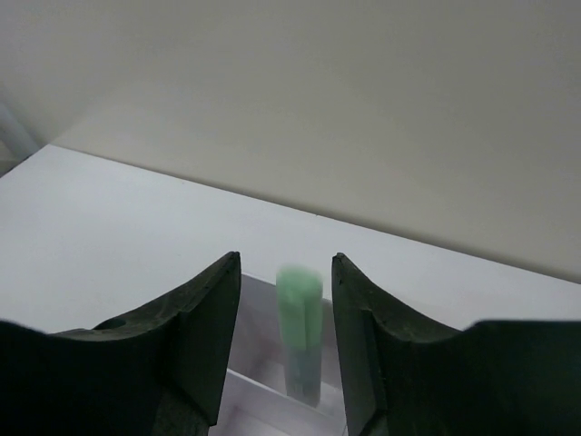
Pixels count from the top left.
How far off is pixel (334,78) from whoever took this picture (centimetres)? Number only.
28.1
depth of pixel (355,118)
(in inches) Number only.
11.9
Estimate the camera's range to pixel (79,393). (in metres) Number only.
0.048
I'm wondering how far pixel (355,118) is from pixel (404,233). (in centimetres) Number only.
14.7
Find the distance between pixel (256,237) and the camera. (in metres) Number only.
0.400
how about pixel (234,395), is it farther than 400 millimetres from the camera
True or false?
false
